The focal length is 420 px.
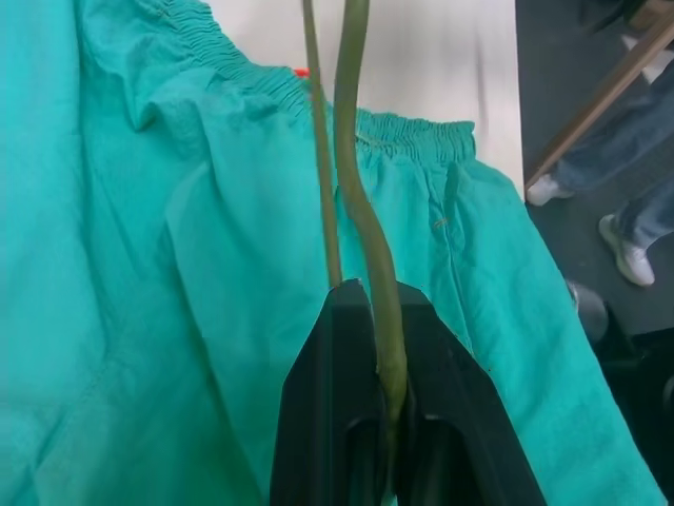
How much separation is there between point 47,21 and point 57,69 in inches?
1.27

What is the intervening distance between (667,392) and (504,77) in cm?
28.1

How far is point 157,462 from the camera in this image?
14.0 cm

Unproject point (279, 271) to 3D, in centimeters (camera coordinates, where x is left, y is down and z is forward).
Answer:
(2.4, 0.6, 17.7)

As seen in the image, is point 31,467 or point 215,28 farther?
point 215,28

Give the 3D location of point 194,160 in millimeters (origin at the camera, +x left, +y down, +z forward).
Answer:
(66, -45, 194)

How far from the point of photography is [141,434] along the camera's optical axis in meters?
0.143

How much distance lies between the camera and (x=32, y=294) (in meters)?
0.151

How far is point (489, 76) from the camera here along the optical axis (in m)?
0.365

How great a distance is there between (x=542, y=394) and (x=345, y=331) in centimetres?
14.8

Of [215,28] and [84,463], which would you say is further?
[215,28]

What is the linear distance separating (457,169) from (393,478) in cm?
19.9

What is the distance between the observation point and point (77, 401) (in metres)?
0.141

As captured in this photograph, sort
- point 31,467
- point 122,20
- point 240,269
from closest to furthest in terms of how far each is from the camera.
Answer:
1. point 31,467
2. point 240,269
3. point 122,20

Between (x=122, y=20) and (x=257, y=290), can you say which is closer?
(x=257, y=290)

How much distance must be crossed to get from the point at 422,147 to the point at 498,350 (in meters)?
0.126

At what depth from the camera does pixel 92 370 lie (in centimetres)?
14.6

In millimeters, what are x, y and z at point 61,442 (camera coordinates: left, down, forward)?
(90, 61, 135)

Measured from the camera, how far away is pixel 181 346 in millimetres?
162

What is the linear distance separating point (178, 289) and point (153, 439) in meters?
0.058

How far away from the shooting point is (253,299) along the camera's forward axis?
16.9cm

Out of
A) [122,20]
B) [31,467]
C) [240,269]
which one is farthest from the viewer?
[122,20]

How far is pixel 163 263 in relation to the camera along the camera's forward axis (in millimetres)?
179
